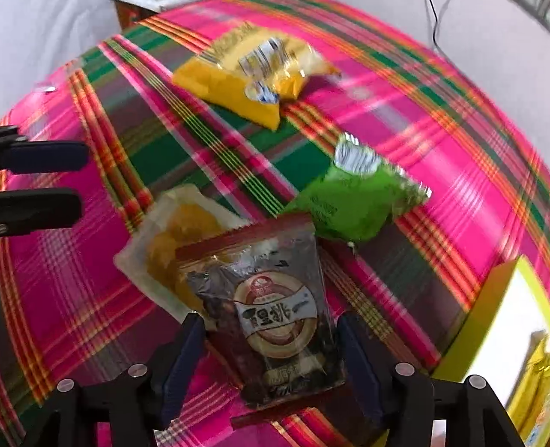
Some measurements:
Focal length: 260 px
camera to pixel [315, 64] distance pls
176mm

Distance between pixel [94, 207] and pixel [418, 361] please
232mm

I want to know how far pixel [481, 319] is from the camera.
115mm

Could you estimate how far pixel [418, 361] is from the camera?
124mm

